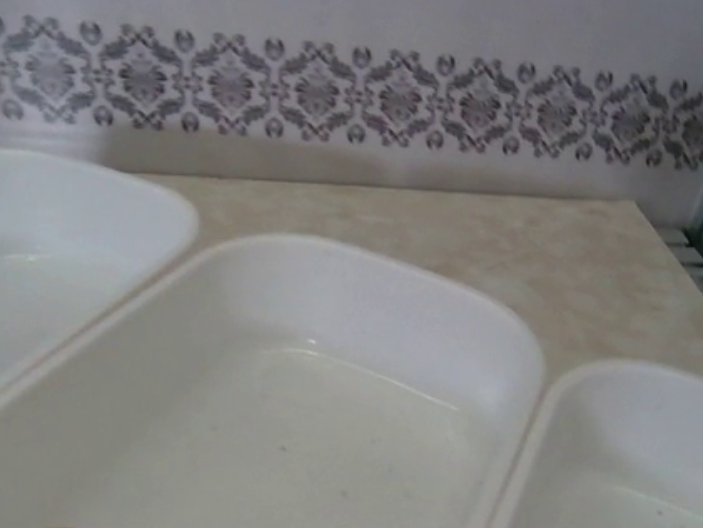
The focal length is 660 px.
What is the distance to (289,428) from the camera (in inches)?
11.91

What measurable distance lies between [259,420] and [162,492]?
0.05 m

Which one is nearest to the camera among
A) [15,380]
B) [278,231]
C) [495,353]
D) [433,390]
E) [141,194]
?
[15,380]

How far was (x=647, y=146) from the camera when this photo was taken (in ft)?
1.67

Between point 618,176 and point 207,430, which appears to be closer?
point 207,430

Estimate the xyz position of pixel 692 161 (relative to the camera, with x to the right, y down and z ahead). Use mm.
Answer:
(276, -84, 516)

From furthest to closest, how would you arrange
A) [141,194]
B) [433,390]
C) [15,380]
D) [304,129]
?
[304,129] → [141,194] → [433,390] → [15,380]

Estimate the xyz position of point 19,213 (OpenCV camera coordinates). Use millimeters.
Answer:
(-187, -28, 390)

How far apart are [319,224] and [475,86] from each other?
0.15 meters

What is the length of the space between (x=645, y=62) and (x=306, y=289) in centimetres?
31.9

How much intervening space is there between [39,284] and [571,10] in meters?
0.38

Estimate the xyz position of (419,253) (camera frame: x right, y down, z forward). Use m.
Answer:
(0.047, -0.007, 0.444)

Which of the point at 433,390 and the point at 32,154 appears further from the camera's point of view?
the point at 32,154

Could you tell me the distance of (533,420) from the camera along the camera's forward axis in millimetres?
233

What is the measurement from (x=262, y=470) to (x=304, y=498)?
0.02 m

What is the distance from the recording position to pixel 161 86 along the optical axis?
47.7 cm

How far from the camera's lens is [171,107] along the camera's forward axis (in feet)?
1.59

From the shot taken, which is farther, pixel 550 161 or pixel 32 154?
pixel 550 161

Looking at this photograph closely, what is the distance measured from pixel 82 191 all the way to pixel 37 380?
0.546ft

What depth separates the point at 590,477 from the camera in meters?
0.28

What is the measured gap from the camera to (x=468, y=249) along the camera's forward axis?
0.45 meters

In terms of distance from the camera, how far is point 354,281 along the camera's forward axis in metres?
0.32

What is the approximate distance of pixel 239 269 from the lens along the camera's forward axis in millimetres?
319
